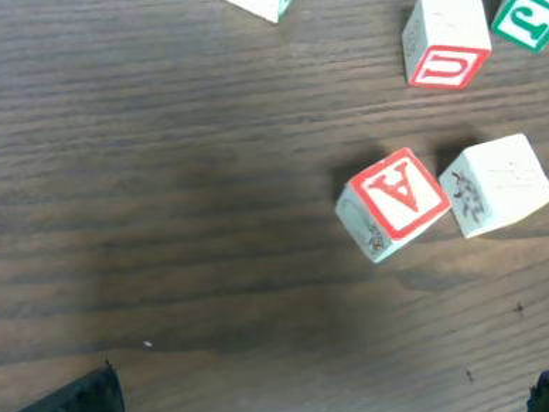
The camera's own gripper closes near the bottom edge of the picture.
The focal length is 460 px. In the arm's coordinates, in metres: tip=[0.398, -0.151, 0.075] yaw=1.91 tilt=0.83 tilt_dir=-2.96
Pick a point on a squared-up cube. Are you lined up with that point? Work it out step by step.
Squared-up cube: pixel (395, 201)
Where the gripper would land, going straight down: (284, 400)
Error right in the picture ≈ 0.035 m
Error up in the picture ≈ 0.069 m
Picture right, in the arm's axes = (cos(yaw), sin(yaw)) = (cos(1.91), sin(1.91)) = (-0.333, 0.943)
Picture up, in the arm's axes = (-sin(yaw), cos(yaw)) = (-0.943, -0.333)
Move = error right * picture right + error up * picture up = 0.035 * (-0.333, 0.943) + 0.069 * (-0.943, -0.333) = (-0.077, 0.010) m
New position = tip + move = (0.398, -0.151) + (-0.077, 0.010) = (0.321, -0.141) m
Length of the move = sqrt((-0.077)^2 + 0.010^2) = 0.078 m
Lined up (within 0.02 m)? 0.078 >= 0.02, so no
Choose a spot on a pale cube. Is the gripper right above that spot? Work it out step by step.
Pale cube: pixel (536, 10)
Where the gripper would land, going straight down: (284, 400)
Error right in the picture ≈ 0.115 m
Error up in the picture ≈ 0.184 m
Picture right, in the arm's axes = (cos(yaw), sin(yaw)) = (cos(1.91), sin(1.91)) = (-0.333, 0.943)
Picture up, in the arm's axes = (-sin(yaw), cos(yaw)) = (-0.943, -0.333)
Move = error right * picture right + error up * picture up = 0.115 * (-0.333, 0.943) + 0.184 * (-0.943, -0.333) = (-0.212, 0.047) m
New position = tip + move = (0.398, -0.151) + (-0.212, 0.047) = (0.186, -0.104) m
Length of the move = sqrt((-0.212)^2 + 0.047^2) = 0.217 m
Lined up (within 0.02 m)? 0.217 >= 0.02, so no
